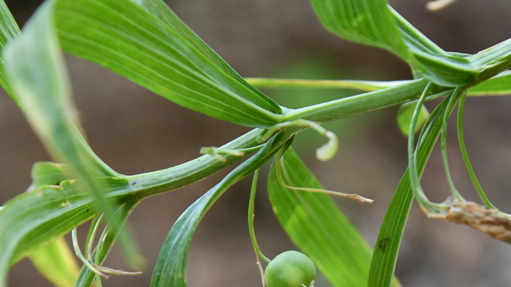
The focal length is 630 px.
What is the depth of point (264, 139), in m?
0.101
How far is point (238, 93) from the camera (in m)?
0.102
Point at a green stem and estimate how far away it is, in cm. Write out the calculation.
Location: (412, 152)
Opposite edges: (417, 201), (427, 84)
Size in pixels = √((427 - 417)² + (201 - 84)²) = 117 px
Actual size ≈ 1.7 cm
Distance = focal length × actual size / size in pixels = 630 × 1.7 / 117 = 9.2 cm
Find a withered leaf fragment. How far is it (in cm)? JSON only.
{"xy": [487, 221], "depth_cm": 8.6}
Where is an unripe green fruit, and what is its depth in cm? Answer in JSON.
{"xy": [289, 274], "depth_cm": 10.4}
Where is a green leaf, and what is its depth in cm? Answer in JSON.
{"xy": [386, 281], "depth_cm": 10.9}
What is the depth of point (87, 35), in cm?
8.5
